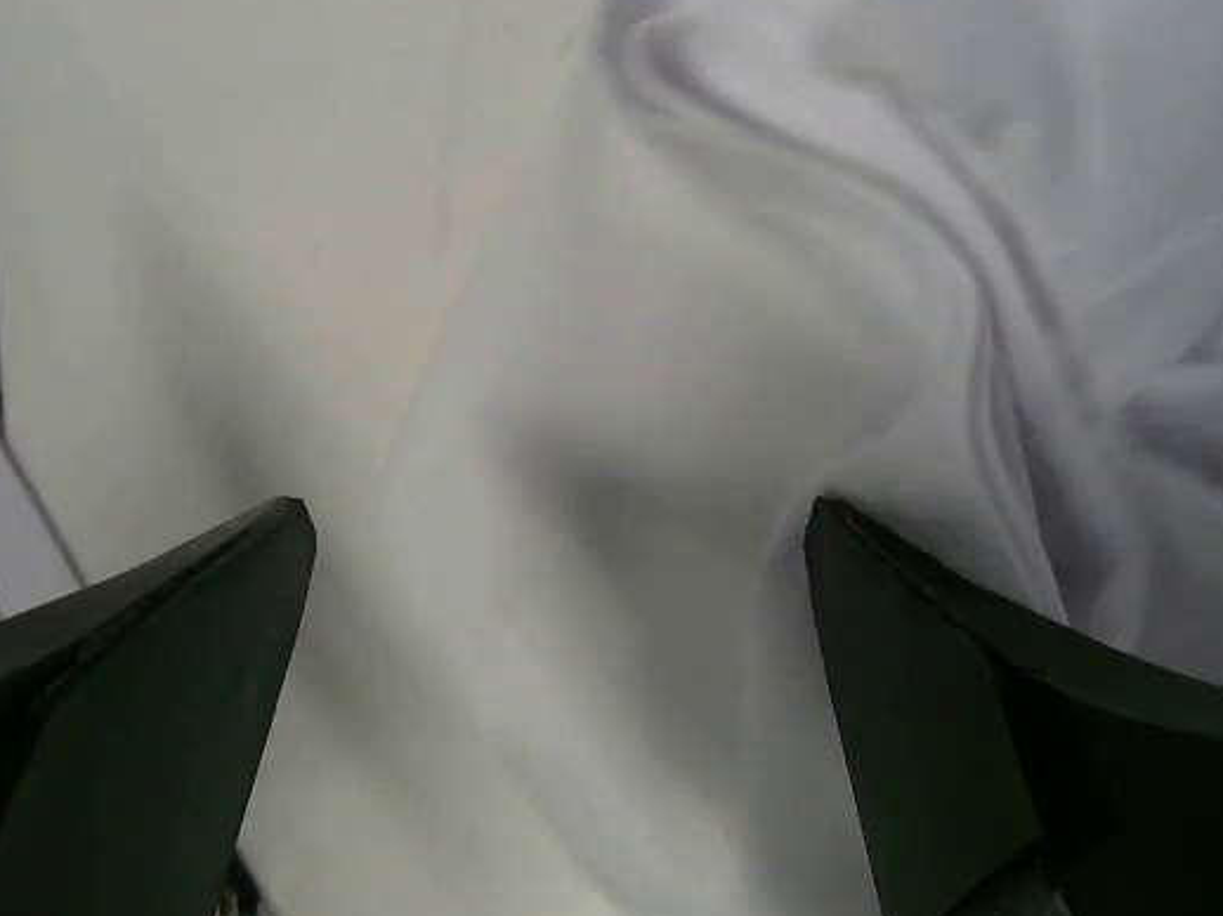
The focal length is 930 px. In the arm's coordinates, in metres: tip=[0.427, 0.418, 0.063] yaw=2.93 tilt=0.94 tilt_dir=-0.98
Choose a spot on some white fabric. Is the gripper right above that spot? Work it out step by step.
White fabric: pixel (936, 211)
Where the gripper would land: (723, 456)
Offset right in the picture ≈ 0.039 m
Offset up in the picture ≈ 0.049 m
Picture right, in the arm's axes = (cos(yaw), sin(yaw)) = (cos(2.93), sin(2.93)) = (-0.978, 0.210)
Picture up, in the arm's axes = (-sin(yaw), cos(yaw)) = (-0.210, -0.978)
Move = offset right × picture right + offset up × picture up = 0.039 × (-0.978, 0.210) + 0.049 × (-0.210, -0.978) = (-0.048, -0.040) m
New position = tip + move = (0.427, 0.418) + (-0.048, -0.040) = (0.379, 0.378) m
Length of the move = √((-0.048)² + (-0.040)²) = 0.062 m
Lined up (within 0.02 m)? 0.062 ≥ 0.02, so no
